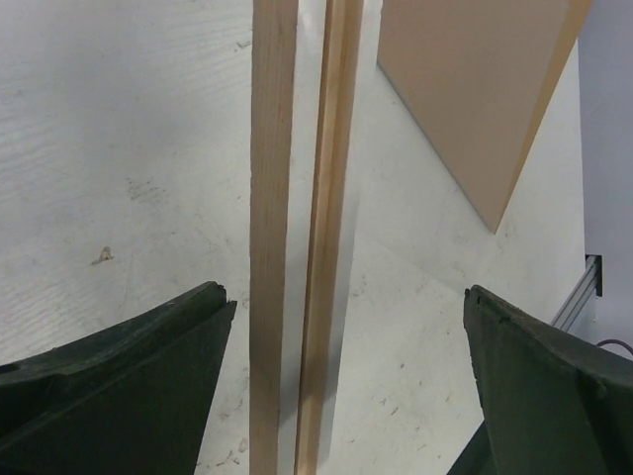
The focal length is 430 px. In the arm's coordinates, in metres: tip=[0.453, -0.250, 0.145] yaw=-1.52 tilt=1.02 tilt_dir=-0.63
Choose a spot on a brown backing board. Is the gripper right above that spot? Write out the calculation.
Brown backing board: pixel (473, 53)
Spot straight below the gripper: (183, 245)
Error right in the picture ≈ 0.288 m
Error up in the picture ≈ 0.156 m
Picture right, in the arm's axes = (cos(yaw), sin(yaw)) = (cos(-1.52), sin(-1.52)) = (0.051, -0.999)
Picture up, in the arm's axes = (-sin(yaw), cos(yaw)) = (0.999, 0.051)
Move = error right × picture right + error up × picture up = 0.288 × (0.051, -0.999) + 0.156 × (0.999, 0.051) = (0.171, -0.280) m
Target = tip + move = (0.453, -0.250) + (0.171, -0.280) = (0.624, -0.530) m
Length of the move = √(0.171² + (-0.280)²) = 0.328 m
Lined up (within 0.02 m)? 0.328 ≥ 0.02, so no
